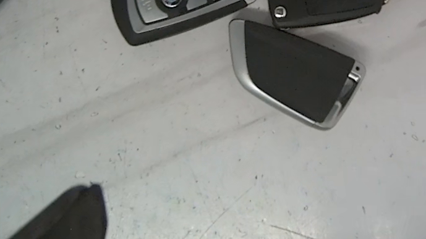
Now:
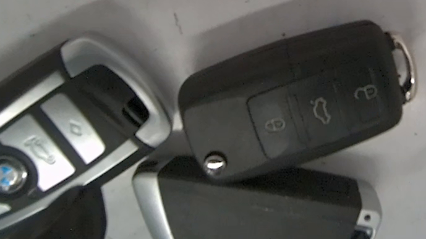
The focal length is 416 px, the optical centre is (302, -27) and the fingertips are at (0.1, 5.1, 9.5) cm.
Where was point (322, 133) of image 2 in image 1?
[339, 5]
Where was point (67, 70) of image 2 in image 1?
out of view
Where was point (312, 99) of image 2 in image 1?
out of view
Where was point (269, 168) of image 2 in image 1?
[309, 21]
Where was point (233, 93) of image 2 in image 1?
out of view
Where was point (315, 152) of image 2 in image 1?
[335, 16]
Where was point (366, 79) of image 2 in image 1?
out of view
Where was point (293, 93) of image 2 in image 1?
out of view
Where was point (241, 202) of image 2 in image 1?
[289, 43]
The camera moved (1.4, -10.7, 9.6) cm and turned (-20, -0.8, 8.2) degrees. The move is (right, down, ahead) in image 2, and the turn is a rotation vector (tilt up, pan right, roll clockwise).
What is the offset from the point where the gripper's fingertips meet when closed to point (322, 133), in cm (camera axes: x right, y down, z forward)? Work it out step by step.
Same point in image 1: (339, 5)
Lens distortion: small
With the camera's turn undone = (339, 5) rotated by (20, 0.8, -8.2) degrees = (340, -149)
Disparity in y = -149 - 133 = -282 px
Pixels from centre = -149 - (-27) = -122 px
Depth = (focal length * move down - pixels from centre * move ahead) / disparity = (416 * (-10.7) - (-122) * 9.6) / (-282) = (-4451.2 - (-1171.2)) / (-282) = -3280 / (-282) = 11.6 cm
Right of the camera ≈ 0.6 cm
Down from the camera ≈ 4.2 cm
From the fingertips = (right, down, depth) - fingertips = (0.6, 4.2, 11.6) - (0.1, 5.1, 9.5) = (0.5, -0.9, 2.1) cm
Would the fingertips close on that exact spot? no
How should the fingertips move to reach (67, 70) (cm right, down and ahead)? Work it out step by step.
Same point in image 1: out of view, so can't triangulate
Estimated depth ≈ 11.4 cm
Right of the camera ≈ -6.4 cm
Down from the camera ≈ 2.5 cm
From the fingertips = (right, down, depth) - fingertips = (-6.4, 2.5, 11.4) - (0.1, 5.1, 9.5) = (-6.5, -2.6, 1.9) cm
Would the fingertips close on that exact spot? no
